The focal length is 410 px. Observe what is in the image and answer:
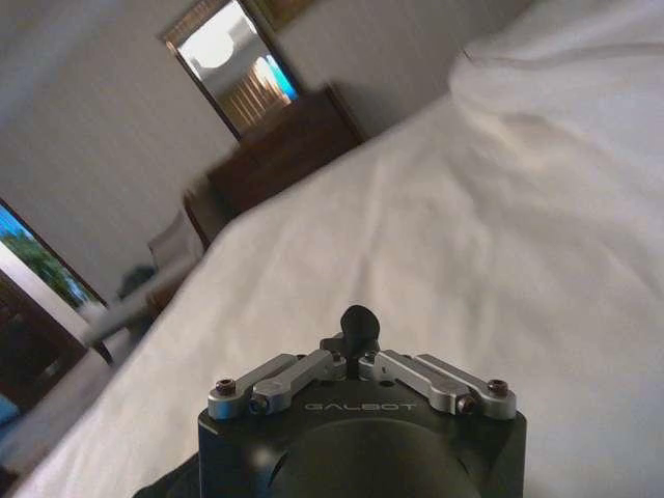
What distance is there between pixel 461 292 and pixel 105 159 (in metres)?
3.939

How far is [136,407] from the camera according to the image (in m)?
0.716

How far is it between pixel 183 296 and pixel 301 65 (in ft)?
8.316

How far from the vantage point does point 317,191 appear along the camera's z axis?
1.238 meters

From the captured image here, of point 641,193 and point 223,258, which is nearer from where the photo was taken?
point 641,193

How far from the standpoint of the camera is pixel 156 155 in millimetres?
3567

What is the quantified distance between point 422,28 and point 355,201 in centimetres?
265.5

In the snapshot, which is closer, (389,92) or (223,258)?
(223,258)

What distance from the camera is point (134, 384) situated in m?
0.823

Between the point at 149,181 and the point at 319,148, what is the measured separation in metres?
1.720

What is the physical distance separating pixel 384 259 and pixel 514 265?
0.202 m

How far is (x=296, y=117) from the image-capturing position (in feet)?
9.372

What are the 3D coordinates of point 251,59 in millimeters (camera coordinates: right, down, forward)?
(-591, -1507, 3154)

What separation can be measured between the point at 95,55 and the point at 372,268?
366.3 cm

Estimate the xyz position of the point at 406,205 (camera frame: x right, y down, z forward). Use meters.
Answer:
(0.132, -0.078, 0.680)

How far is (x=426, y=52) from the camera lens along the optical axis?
3.045m

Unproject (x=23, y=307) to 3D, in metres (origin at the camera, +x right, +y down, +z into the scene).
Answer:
(-3.288, 0.598, 4.350)

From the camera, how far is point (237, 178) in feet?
10.145

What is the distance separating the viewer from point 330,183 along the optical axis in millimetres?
1225

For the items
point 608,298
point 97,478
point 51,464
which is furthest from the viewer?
point 51,464

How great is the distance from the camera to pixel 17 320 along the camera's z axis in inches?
170.07

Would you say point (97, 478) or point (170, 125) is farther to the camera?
point (170, 125)

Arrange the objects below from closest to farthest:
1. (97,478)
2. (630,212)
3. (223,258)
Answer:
(630,212), (97,478), (223,258)
